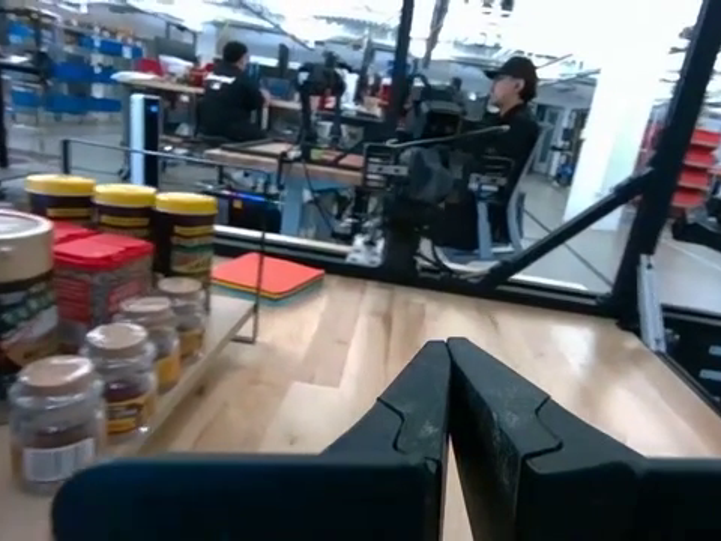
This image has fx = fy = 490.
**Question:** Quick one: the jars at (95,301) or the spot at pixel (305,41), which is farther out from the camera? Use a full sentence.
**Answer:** Given the spot at pixel (305,41) and the jars at (95,301), the farther one from the lens is the spot at pixel (305,41).

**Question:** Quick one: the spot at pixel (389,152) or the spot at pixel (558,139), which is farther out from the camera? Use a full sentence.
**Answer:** Given the spot at pixel (558,139) and the spot at pixel (389,152), the farther one from the lens is the spot at pixel (558,139).

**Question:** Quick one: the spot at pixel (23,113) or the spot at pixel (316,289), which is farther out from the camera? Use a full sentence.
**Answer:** Given the spot at pixel (316,289) and the spot at pixel (23,113), the farther one from the lens is the spot at pixel (23,113).

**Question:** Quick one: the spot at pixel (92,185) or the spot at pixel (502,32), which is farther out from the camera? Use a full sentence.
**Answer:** Given the spot at pixel (502,32) and the spot at pixel (92,185), the farther one from the lens is the spot at pixel (502,32).

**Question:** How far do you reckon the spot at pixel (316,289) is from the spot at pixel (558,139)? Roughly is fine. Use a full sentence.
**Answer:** The direct distance between the spot at pixel (316,289) and the spot at pixel (558,139) works out to 14 ft.

